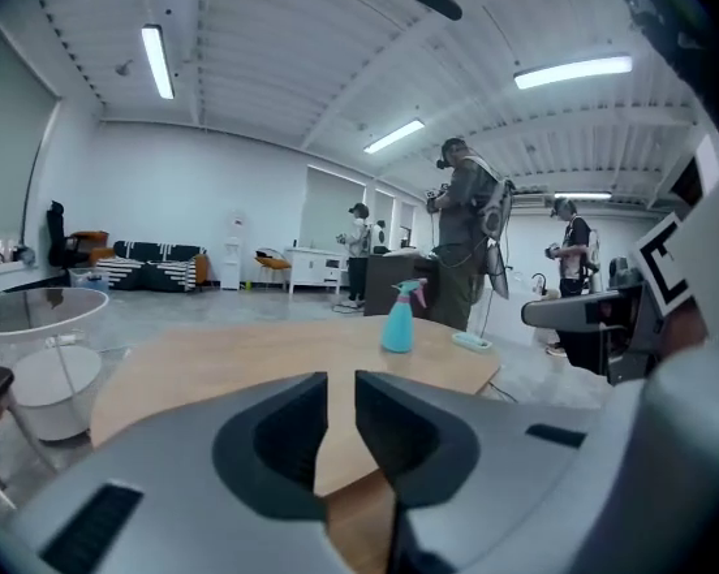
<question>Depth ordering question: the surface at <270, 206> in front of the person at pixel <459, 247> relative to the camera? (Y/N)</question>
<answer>N</answer>
